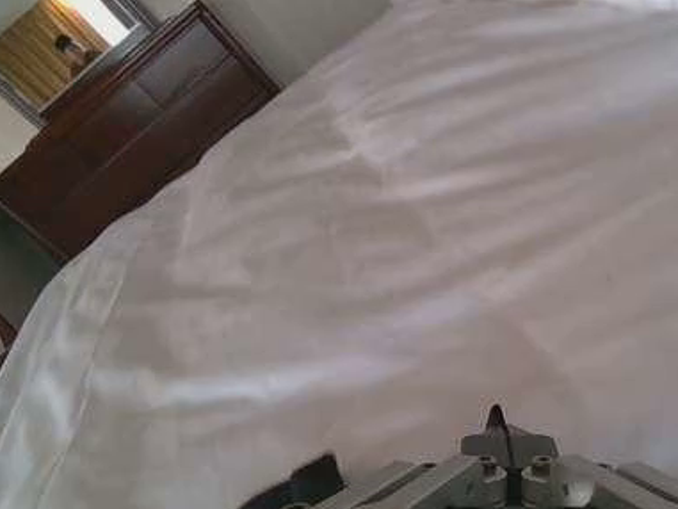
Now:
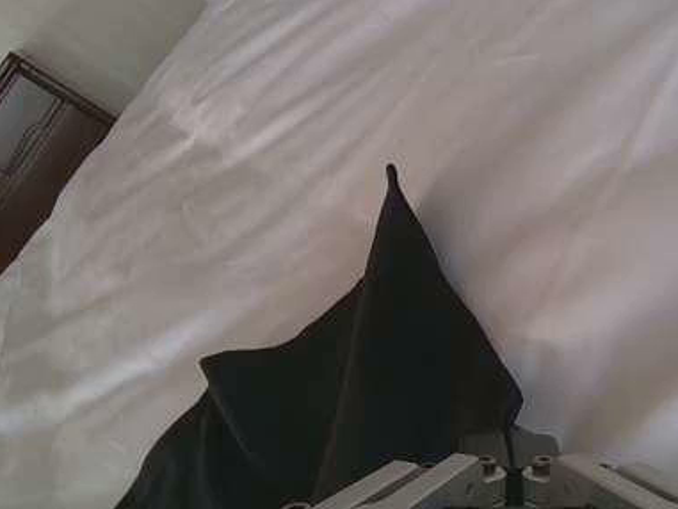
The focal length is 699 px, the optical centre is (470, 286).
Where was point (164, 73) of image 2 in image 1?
[336, 66]
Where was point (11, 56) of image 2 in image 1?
[198, 2]
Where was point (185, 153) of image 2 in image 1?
[343, 165]
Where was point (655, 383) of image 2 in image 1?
out of view
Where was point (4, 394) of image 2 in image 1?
[110, 349]
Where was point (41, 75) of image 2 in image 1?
[218, 26]
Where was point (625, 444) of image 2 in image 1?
out of view
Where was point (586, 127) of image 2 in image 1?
out of view
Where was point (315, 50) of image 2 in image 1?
[510, 111]
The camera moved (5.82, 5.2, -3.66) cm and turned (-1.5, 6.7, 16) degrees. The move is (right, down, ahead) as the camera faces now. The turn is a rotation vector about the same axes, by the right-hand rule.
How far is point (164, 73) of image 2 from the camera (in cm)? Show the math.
Match in image 1: (336, 66)
Lens distortion: small
With the camera's turn undone = (336, 66) rotated by (1.5, -6.7, -16) degrees = (187, 97)
Parallax in y = 97 - 73 = 24 px
Pixels from centre = 97 - 286 = -189 px
Depth = (focal length * move down - pixels from centre * move ahead) / parallax = (699 * 5.2 - (-189) * (-3.66)) / 24 = (3634.8 - 691.74) / 24 = 2943.06 / 24 = 122.6 cm
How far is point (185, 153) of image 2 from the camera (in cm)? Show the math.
Match in image 1: (343, 165)
Lens distortion: small
With the camera's turn undone = (343, 165) rotated by (1.5, -6.7, -16) degrees = (224, 195)
Parallax in y = 195 - 153 = 42 px
Pixels from centre = 195 - 286 = -91 px
Depth = (focal length * move down - pixels from centre * move ahead) / parallax = (699 * 5.2 - (-91) * (-3.66)) / 42 = (3634.8 - 333.06) / 42 = 3301.74 / 42 = 78.6 cm
